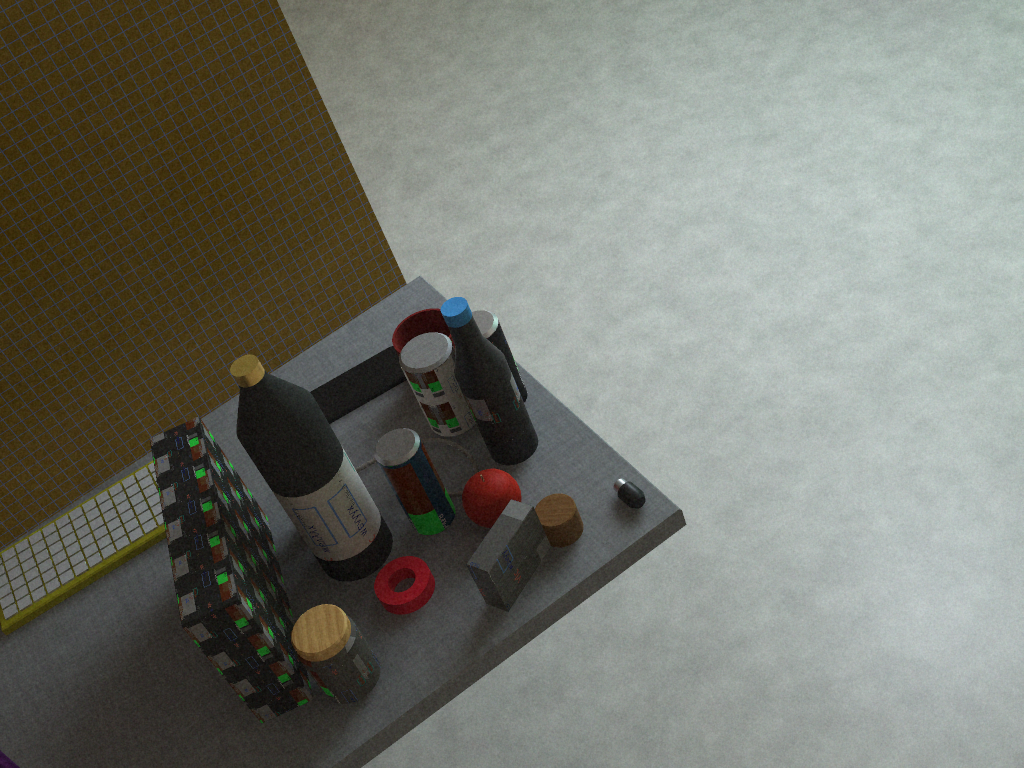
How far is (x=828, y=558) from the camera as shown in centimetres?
211.3

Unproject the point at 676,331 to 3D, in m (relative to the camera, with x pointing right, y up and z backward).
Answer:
(0.325, 0.104, -2.572)

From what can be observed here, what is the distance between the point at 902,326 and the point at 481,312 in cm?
117.3

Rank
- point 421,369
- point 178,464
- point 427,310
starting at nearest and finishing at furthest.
1. point 178,464
2. point 421,369
3. point 427,310

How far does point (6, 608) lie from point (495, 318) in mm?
690

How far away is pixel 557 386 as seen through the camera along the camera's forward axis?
2.560 m

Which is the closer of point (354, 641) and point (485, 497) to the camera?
point (354, 641)

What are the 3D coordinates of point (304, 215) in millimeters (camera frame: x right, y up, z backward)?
(-291, 236, -1826)

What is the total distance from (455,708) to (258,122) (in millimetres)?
991

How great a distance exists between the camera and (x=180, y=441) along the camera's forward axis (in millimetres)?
1427

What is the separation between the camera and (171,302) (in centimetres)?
178.1

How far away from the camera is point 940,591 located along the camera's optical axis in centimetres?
201.5

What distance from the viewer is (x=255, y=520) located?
149.7 centimetres

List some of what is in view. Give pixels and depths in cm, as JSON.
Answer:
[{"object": "box", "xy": [227, 572], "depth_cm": 127.3}]

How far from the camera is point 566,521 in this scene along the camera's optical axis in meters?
1.394

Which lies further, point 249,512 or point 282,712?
point 249,512

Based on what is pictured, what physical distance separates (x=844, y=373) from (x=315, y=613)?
1347mm

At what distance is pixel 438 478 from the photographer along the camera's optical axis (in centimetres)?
145.0
